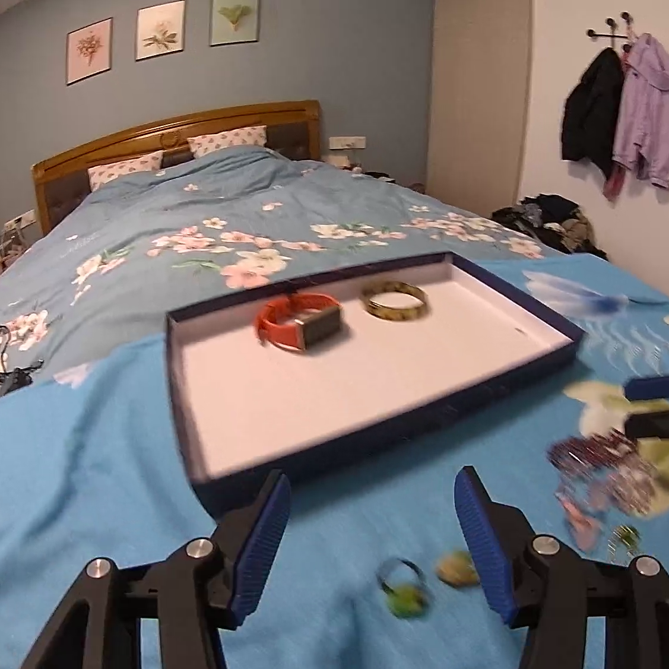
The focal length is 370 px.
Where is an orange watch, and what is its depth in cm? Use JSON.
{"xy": [300, 323], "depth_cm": 26.3}
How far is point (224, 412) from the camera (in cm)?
22.5
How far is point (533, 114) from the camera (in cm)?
144.4
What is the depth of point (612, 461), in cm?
19.8
